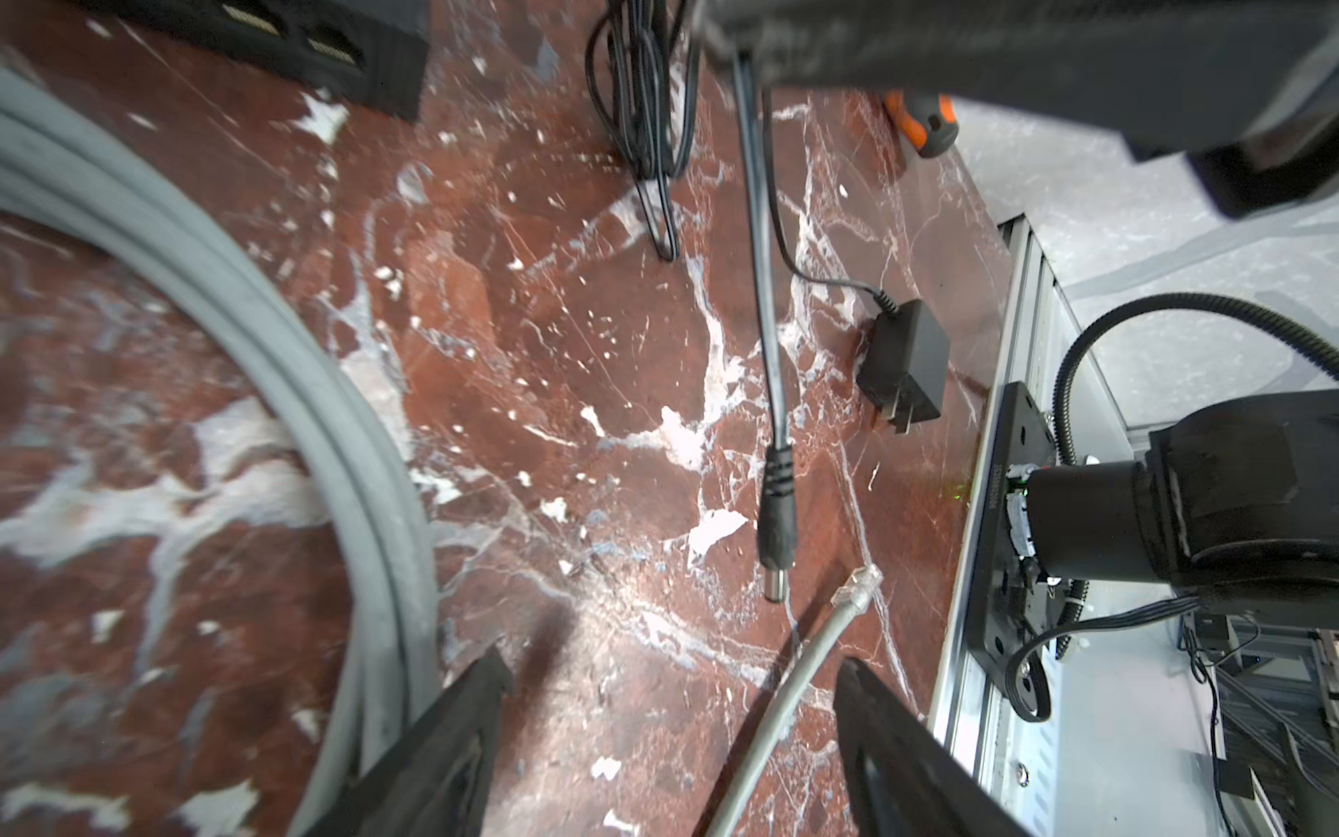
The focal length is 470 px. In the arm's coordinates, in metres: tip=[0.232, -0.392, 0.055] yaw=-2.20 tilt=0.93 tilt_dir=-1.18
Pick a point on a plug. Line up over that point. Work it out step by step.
Plug: pixel (904, 370)
Where the gripper would land: (568, 656)
Error right in the image ≈ 0.154 m
Error up in the image ≈ 0.105 m
Image right, in the arm's axes = (cos(yaw), sin(yaw)) = (cos(-2.20), sin(-2.20)) = (-0.589, -0.808)
Image up, in the arm's axes = (-sin(yaw), cos(yaw)) = (0.808, -0.589)
Move = error right · image right + error up · image up = 0.154 · (-0.589, -0.808) + 0.105 · (0.808, -0.589) = (-0.006, -0.186) m
Target = tip + move = (0.232, -0.392) + (-0.006, -0.186) = (0.226, -0.578) m
Distance to move = √((-0.006)² + (-0.186)²) = 0.186 m
Lined up before moving (within 0.02 m)? 0.186 ≥ 0.02, so no
